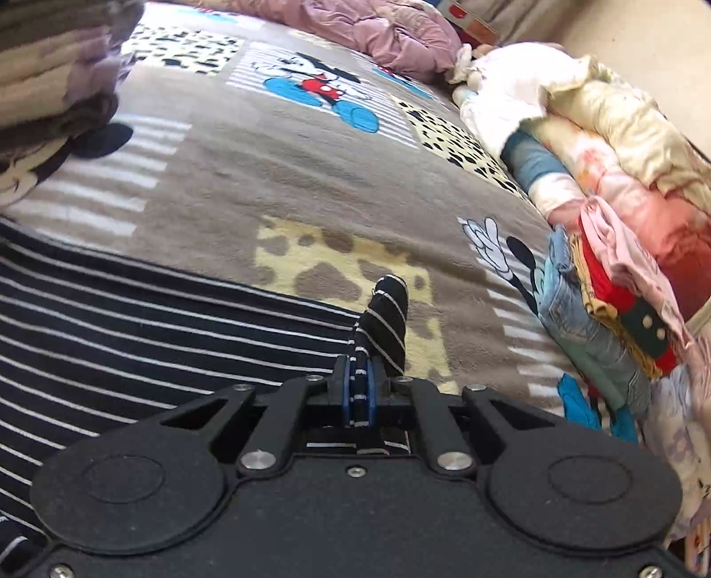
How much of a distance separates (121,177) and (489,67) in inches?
43.59

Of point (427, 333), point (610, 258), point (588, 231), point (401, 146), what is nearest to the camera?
point (427, 333)

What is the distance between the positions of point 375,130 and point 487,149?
410 millimetres

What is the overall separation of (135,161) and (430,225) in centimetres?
28.4

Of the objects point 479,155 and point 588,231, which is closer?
point 588,231

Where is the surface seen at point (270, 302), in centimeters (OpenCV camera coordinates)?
(-4.7, 0.8, 18.1)

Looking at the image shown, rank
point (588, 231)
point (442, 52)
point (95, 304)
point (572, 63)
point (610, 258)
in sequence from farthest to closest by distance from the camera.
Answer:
point (442, 52) → point (572, 63) → point (588, 231) → point (610, 258) → point (95, 304)

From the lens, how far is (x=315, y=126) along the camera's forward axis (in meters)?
0.363

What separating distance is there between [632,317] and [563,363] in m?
0.098

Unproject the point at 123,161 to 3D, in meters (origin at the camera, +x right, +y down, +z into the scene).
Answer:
(-0.176, -0.096, 0.193)

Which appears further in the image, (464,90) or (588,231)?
(464,90)

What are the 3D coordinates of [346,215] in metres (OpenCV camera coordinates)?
(-0.008, -0.063, 0.278)

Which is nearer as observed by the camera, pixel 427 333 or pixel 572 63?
pixel 427 333

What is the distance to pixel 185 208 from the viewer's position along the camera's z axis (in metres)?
0.199

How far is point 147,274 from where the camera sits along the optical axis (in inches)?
5.94

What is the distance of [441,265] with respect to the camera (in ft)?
0.986

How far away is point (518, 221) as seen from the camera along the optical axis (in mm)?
497

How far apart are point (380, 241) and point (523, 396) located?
0.591 ft

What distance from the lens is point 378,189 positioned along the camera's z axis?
33.2 centimetres

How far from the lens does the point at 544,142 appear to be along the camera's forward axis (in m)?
0.646

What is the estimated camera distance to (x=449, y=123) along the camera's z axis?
744mm

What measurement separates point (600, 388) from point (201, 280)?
429 millimetres

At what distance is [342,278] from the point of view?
233 millimetres
